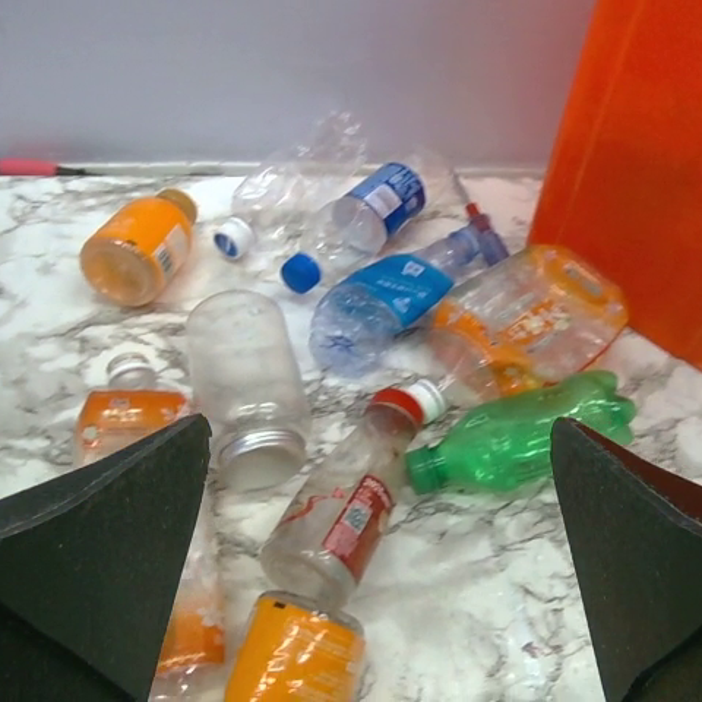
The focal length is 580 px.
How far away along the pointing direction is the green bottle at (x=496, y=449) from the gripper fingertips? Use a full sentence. Along where the gripper points, the separation between its tips and the green bottle at (x=496, y=449) is 113 mm.
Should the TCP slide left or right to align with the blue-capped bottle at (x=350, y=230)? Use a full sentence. Horizontally, the blue-capped bottle at (x=350, y=230) is offset from the gripper to the left.
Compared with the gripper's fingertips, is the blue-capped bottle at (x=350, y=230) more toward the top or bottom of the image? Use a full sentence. The blue-capped bottle at (x=350, y=230) is closer to the top edge than the gripper's fingertips.
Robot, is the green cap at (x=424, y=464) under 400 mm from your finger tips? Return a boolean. true
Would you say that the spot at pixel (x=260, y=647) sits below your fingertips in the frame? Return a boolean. True.
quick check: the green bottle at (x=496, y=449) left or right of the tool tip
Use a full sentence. Relative to my fingers, the green bottle at (x=496, y=449) is on my right.
